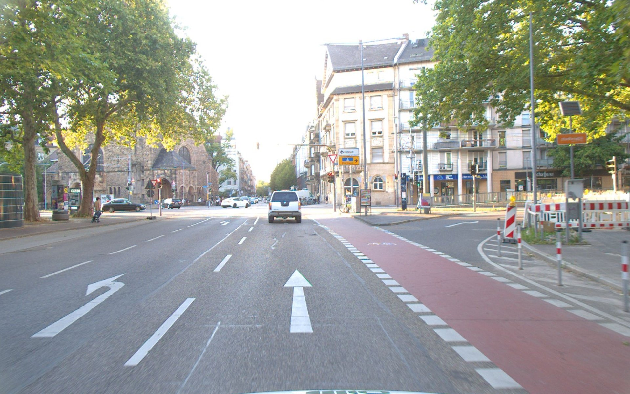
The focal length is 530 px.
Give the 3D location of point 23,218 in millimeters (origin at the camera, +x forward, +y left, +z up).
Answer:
(28461, 15949, -1262)

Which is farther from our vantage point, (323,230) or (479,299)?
(323,230)

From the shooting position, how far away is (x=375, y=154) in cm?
7487

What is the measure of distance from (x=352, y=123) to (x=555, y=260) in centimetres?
6480

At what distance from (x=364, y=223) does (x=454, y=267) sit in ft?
47.9

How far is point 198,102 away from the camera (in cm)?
4338

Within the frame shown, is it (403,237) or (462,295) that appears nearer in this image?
(462,295)

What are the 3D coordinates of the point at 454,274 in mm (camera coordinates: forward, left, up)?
(9855, -2507, -1435)

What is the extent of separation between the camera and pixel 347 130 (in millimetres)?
76181

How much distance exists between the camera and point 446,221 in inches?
1026

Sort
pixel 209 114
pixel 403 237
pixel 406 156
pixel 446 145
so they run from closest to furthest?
1. pixel 403 237
2. pixel 209 114
3. pixel 406 156
4. pixel 446 145

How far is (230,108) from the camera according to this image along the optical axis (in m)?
44.6

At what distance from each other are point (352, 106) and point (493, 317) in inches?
2788

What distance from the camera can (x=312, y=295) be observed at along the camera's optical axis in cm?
794

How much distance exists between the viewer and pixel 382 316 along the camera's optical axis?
6.66 metres

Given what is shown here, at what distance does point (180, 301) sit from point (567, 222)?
55.2 ft

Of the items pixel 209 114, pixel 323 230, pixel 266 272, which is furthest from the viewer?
pixel 209 114

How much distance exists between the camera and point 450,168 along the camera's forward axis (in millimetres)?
71836

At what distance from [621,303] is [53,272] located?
9.77m

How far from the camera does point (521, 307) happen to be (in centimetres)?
714

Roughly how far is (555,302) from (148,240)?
47.9ft

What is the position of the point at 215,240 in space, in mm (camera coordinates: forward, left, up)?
(17826, 3538, -1493)

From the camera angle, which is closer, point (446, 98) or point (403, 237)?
point (403, 237)
